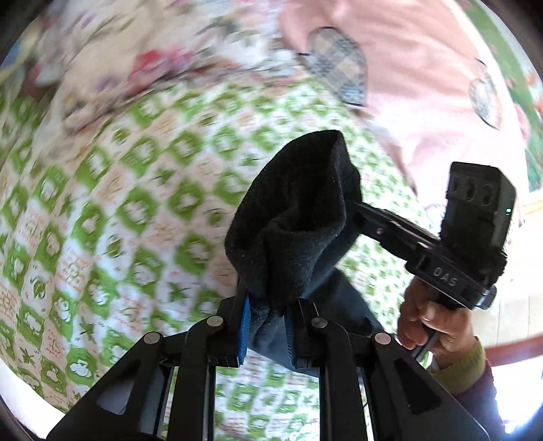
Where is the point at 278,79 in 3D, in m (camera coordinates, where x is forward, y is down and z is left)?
(0.312, -0.271, -0.020)

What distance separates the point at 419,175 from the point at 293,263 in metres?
0.529

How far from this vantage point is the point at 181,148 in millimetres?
223

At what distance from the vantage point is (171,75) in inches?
8.03

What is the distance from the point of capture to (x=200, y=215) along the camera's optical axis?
23.2 cm

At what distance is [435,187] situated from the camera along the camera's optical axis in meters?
0.434

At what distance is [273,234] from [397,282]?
502mm

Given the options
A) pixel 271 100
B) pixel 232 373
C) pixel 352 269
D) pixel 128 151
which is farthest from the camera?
pixel 352 269

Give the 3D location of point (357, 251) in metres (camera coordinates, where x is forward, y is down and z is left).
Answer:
(0.366, 0.044, -0.169)

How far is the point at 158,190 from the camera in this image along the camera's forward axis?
20.6 cm

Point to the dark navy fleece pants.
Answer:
(299, 217)

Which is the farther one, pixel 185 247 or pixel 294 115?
pixel 294 115

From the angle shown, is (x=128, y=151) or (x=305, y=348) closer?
(x=305, y=348)

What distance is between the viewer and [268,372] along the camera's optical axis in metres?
0.228

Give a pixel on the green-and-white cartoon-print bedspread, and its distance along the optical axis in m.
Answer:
(119, 220), 0.175 m

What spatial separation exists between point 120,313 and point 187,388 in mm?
173

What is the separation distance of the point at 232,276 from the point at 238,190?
107 mm

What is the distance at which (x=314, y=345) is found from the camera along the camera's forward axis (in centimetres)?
7.2

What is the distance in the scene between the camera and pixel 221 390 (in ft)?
0.624
